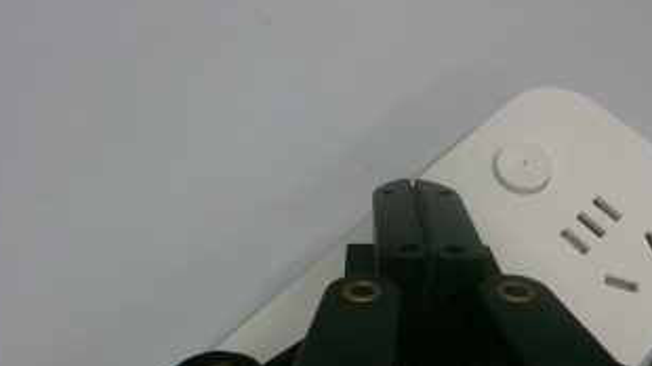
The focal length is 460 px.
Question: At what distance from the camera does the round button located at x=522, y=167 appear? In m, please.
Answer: 0.118

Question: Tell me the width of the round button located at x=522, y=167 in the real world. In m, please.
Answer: 0.015

